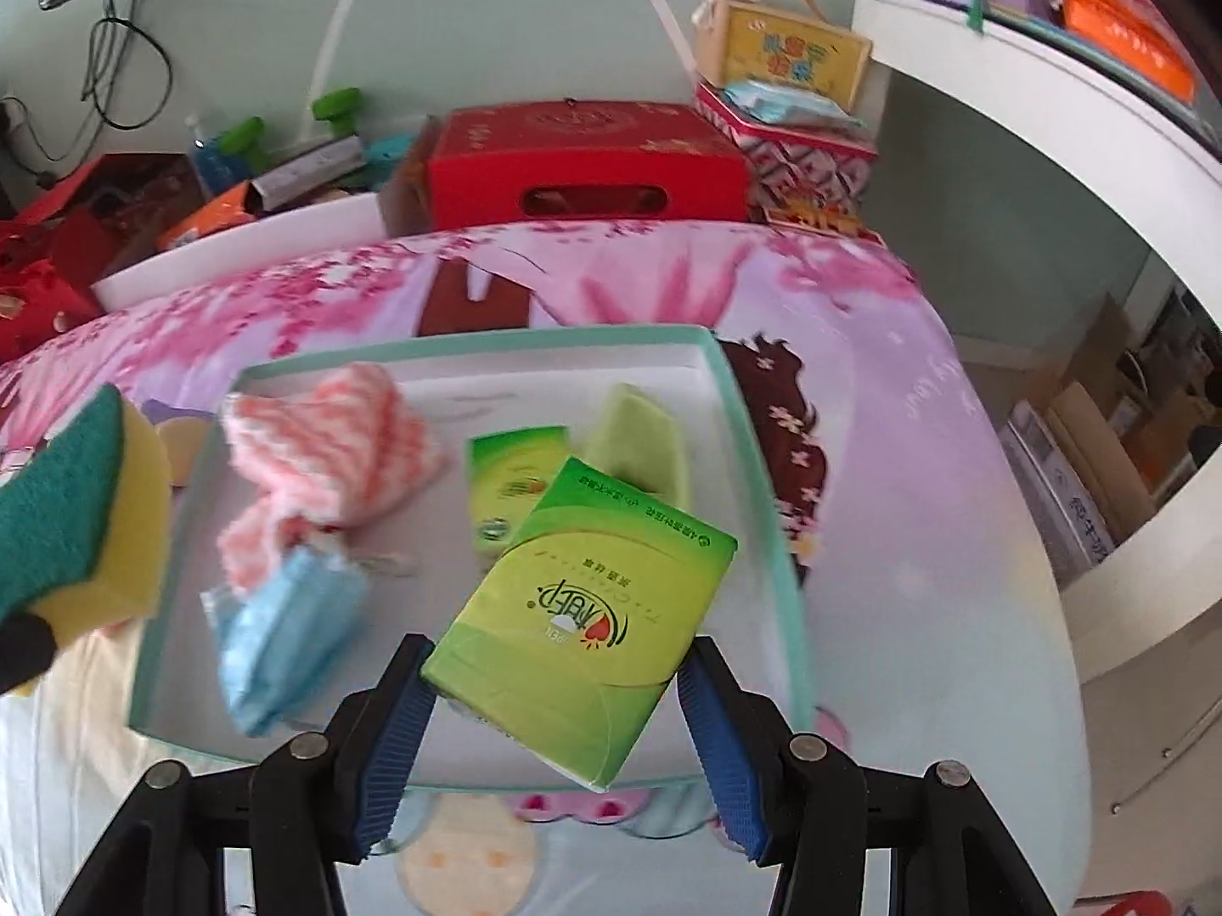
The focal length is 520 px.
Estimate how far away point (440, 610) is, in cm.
22.4
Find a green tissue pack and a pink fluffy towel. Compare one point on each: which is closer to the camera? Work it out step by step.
Green tissue pack: at (577, 627), depth: about 10.5 cm
Pink fluffy towel: at (337, 455), depth: about 20.2 cm
Comparison: 10.5 < 20.2
Closer: green tissue pack
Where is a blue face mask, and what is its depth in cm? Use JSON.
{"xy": [280, 638], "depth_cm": 17.7}
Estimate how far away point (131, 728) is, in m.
0.163
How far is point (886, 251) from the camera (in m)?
0.382
